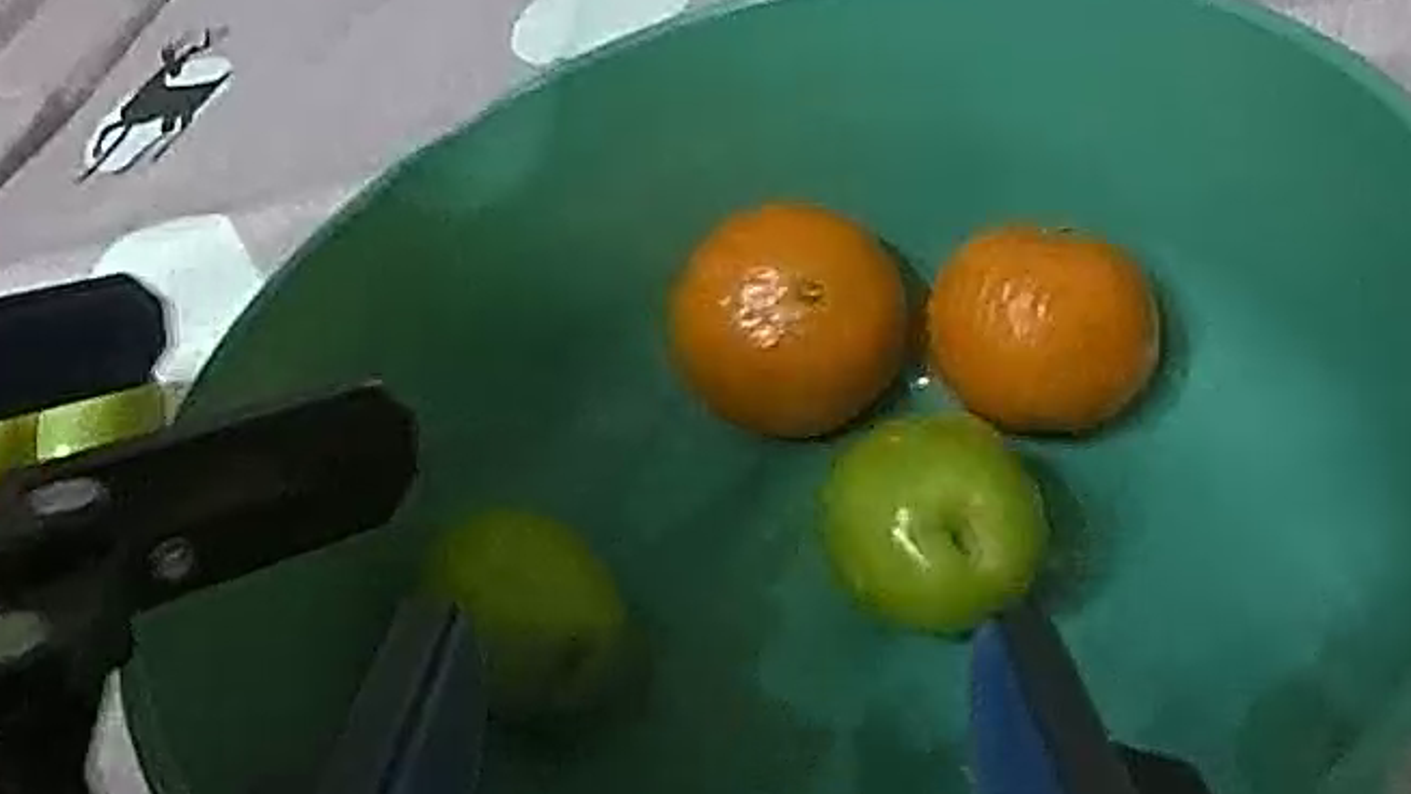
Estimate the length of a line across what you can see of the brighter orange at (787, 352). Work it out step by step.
True span ~ 4.5 cm
Endpoints: (787, 203), (787, 436)
Apparent span = 436 - 203 = 233 px
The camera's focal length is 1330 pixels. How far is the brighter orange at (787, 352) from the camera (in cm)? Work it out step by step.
Distance = focal length * true span / apparent span = 1330 * 4.5 / 233 = 25.7 cm
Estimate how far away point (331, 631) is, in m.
0.211
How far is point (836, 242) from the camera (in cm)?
25.6
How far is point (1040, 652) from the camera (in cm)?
11.1
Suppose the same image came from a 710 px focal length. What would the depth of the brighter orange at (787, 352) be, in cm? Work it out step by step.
Distance = focal length * true span / apparent span = 710 * 4.5 / 233 = 13.7 cm
